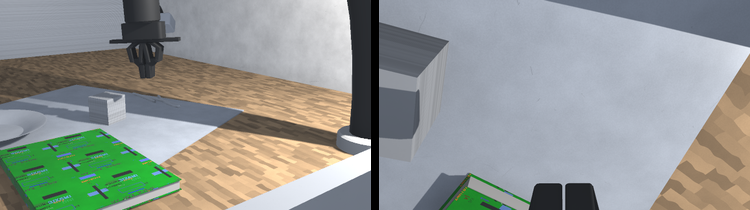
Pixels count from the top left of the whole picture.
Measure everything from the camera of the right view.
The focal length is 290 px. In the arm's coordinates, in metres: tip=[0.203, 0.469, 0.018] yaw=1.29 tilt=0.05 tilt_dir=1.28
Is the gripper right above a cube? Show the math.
Cube: at (408, 88)
Going straight down, the gripper lands at: (555, 88)
Error right in the picture ≈ -0.064 m
Error up in the picture ≈ 0.027 m
Picture right, in the arm's axes = (cos(yaw), sin(yaw)) = (cos(1.29), sin(1.29)) = (0.277, 0.961)
Picture up, in the arm's axes = (-sin(yaw), cos(yaw)) = (-0.961, 0.277)
Move = error right · picture right + error up · picture up = -0.064 · (0.277, 0.961) + 0.027 · (-0.961, 0.277) = (-0.044, -0.054) m
New position = tip + move = (0.203, 0.469) + (-0.044, -0.054) = (0.159, 0.415) m
Length of the move = √((-0.044)² + (-0.054)²) = 0.070 m
Lined up (within 0.02 m)? 0.070 ≥ 0.02, so no
